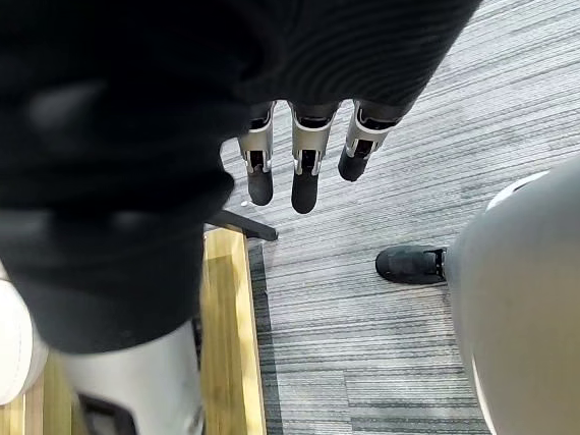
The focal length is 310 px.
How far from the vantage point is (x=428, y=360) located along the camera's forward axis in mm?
503

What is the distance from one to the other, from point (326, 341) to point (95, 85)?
1.970 feet

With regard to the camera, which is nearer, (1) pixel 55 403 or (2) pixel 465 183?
(1) pixel 55 403

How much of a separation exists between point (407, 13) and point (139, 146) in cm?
5.1

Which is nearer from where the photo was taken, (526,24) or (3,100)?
(3,100)

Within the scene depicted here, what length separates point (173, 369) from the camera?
64 mm

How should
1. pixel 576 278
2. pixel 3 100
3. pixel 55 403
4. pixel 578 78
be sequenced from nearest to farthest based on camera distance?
pixel 3 100 < pixel 576 278 < pixel 55 403 < pixel 578 78

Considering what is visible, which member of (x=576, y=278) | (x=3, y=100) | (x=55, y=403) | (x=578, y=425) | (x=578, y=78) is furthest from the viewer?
(x=578, y=78)

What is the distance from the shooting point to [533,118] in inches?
19.84

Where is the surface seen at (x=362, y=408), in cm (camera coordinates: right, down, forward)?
(12.5, 33.1, 53.1)

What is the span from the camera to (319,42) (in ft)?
0.194

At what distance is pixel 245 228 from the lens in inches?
21.97

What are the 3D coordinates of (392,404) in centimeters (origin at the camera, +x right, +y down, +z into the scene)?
(17.0, 31.4, 51.4)

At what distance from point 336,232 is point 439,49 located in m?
0.544

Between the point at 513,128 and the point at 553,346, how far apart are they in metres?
0.521

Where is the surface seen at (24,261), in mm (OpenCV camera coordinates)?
(-40, 7, 45)

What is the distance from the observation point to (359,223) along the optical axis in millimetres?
586

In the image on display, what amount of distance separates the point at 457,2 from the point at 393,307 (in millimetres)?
543

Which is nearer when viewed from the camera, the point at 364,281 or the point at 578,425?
the point at 578,425

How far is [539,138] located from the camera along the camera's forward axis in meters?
0.496

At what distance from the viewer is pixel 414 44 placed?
0.205 feet

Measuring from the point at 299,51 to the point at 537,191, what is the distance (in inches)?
5.46

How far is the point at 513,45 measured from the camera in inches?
21.09
